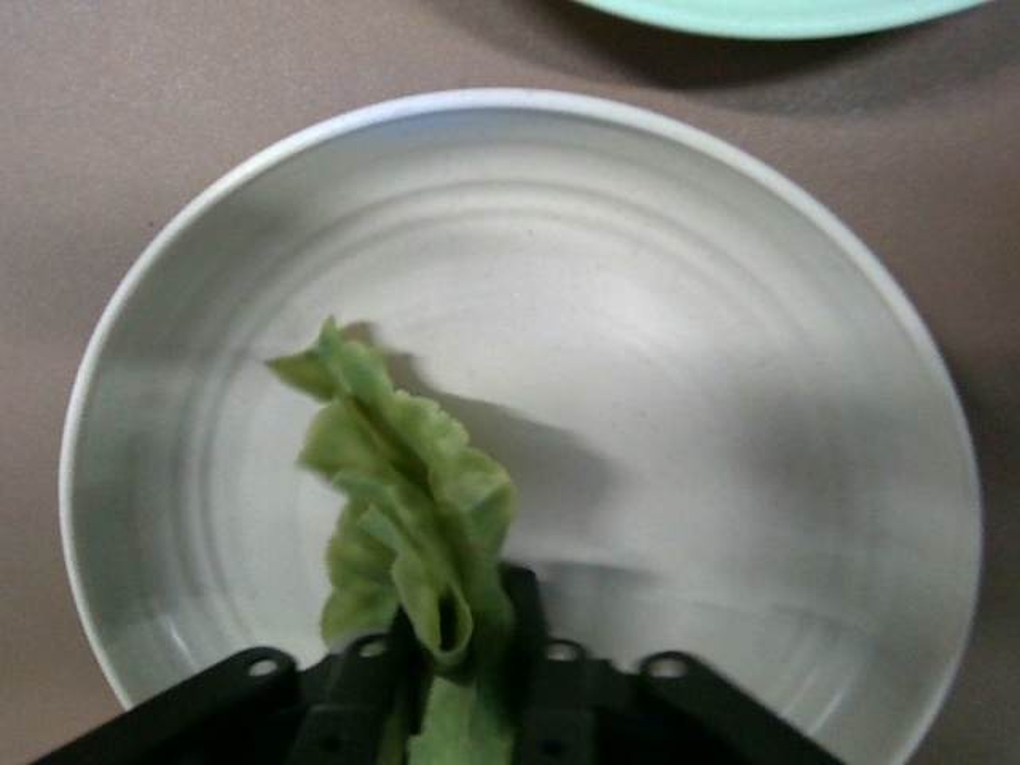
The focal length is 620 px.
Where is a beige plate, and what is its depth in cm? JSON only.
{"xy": [749, 447], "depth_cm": 14.0}
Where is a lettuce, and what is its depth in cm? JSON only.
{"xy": [407, 534], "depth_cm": 12.1}
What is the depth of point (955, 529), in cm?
12.5
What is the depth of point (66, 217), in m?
0.150
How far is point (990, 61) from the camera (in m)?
0.121
